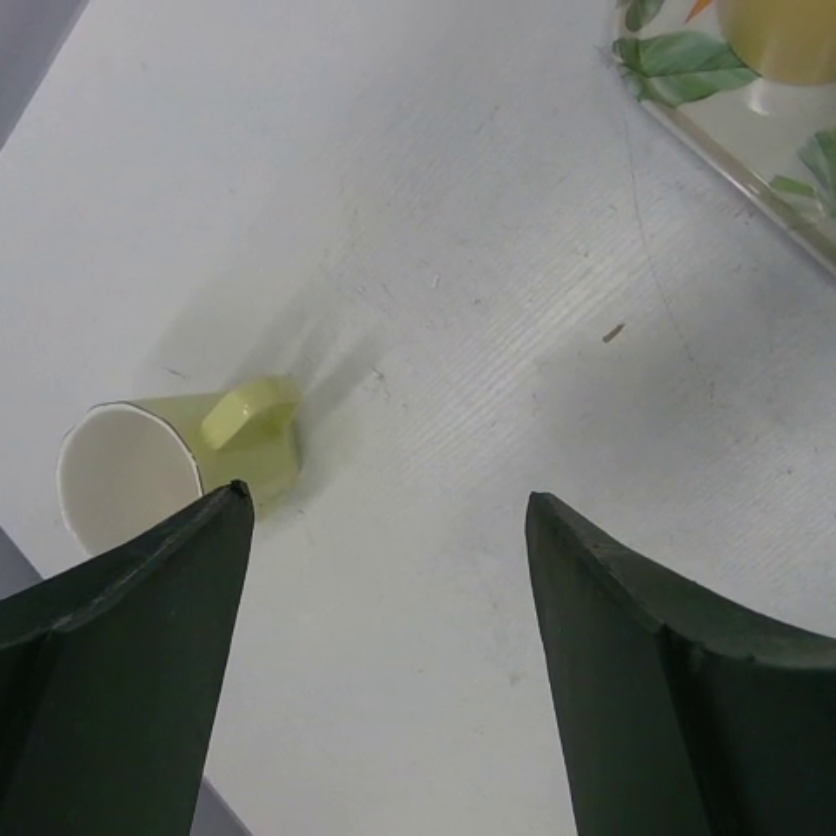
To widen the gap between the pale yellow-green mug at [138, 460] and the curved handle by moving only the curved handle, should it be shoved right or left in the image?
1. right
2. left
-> 1
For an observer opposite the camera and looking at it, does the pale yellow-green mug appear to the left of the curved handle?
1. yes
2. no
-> 2
